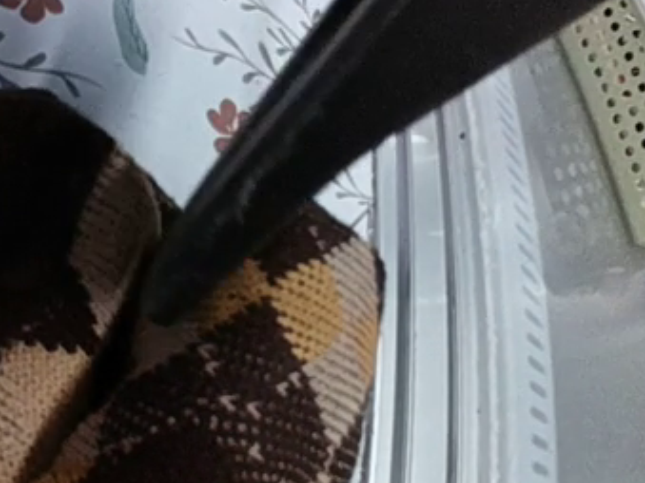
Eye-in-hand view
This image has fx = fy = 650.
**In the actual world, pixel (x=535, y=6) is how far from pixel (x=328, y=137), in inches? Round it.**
1

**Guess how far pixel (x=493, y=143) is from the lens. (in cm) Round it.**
31

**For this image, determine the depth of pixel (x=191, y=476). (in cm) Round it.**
8

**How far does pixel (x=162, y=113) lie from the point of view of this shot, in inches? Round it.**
6

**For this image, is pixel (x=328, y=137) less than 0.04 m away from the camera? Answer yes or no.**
no

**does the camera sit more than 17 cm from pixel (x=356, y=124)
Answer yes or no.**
no

